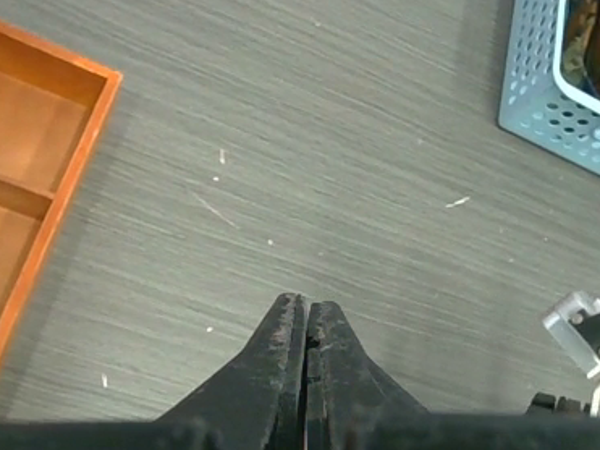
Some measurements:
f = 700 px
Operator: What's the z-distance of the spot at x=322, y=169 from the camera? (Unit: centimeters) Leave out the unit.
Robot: 50.3
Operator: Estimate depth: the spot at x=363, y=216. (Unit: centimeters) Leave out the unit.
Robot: 50.3
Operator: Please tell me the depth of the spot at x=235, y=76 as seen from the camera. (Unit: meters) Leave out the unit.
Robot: 0.502
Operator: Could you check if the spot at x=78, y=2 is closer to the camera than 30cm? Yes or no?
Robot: No.
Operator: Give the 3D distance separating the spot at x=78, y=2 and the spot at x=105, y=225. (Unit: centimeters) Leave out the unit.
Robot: 16.0
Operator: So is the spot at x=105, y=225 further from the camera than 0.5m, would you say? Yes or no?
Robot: No.
